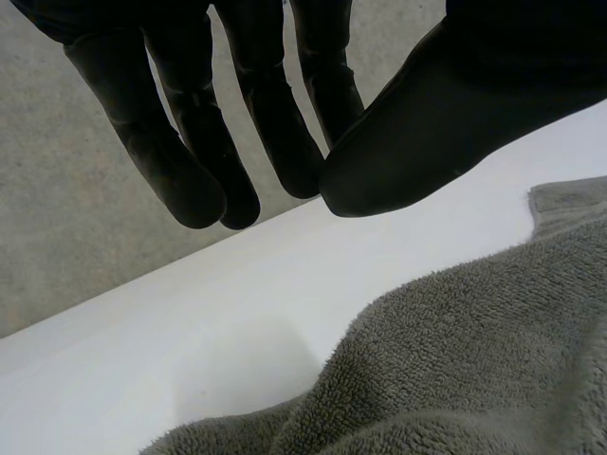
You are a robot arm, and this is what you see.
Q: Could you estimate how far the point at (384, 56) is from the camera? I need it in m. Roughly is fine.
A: Estimated at 0.70 meters.
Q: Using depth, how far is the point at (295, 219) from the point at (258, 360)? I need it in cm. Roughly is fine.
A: I'd say 35 centimeters.
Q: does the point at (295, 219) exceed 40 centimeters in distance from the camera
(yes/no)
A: Yes.
